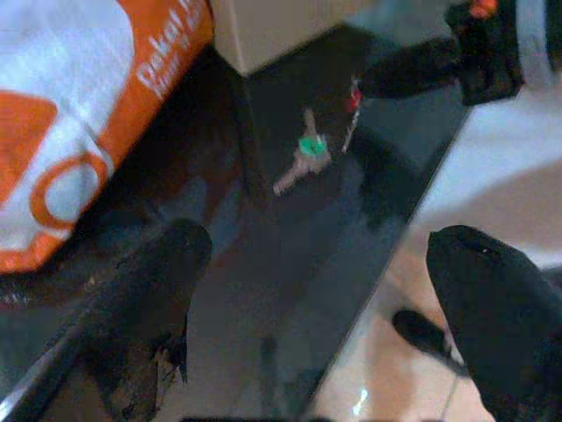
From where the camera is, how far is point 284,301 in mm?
236

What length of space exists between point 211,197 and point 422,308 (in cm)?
63.8

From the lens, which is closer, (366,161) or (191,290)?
(191,290)

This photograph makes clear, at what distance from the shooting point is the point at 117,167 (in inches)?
11.03

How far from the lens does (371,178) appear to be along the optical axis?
0.27 meters

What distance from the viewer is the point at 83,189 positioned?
0.24 metres

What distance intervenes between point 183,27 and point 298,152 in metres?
0.12

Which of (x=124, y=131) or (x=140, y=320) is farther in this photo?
(x=124, y=131)

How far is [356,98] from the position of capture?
0.971 feet

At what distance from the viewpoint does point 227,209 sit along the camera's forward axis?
26.4 cm

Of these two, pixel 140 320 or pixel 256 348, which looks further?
pixel 256 348

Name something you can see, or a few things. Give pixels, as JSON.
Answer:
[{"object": "small red tag", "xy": [355, 95]}]

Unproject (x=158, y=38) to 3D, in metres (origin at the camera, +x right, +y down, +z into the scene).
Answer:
(-0.086, -0.119, 0.244)

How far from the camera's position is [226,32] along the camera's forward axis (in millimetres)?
291

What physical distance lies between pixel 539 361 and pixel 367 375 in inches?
28.75

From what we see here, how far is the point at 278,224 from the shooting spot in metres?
0.26

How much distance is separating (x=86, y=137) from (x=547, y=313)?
0.792ft

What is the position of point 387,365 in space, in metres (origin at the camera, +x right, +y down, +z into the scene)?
(0.208, 0.309, 0.721)
